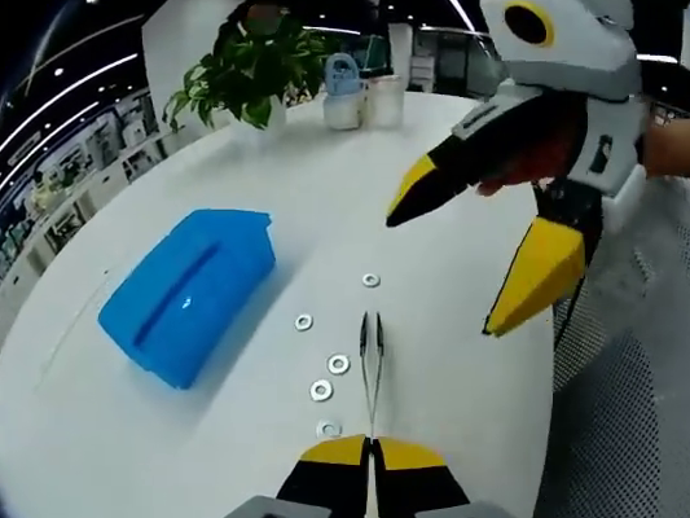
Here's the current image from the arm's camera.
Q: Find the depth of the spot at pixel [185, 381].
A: Around 17.3 centimeters.
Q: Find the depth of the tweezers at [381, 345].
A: Around 18.9 centimeters.
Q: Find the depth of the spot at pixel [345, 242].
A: Around 28.8 centimeters.
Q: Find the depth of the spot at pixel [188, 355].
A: Around 17.5 centimeters.
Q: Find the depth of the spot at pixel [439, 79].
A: Around 465.0 centimeters.
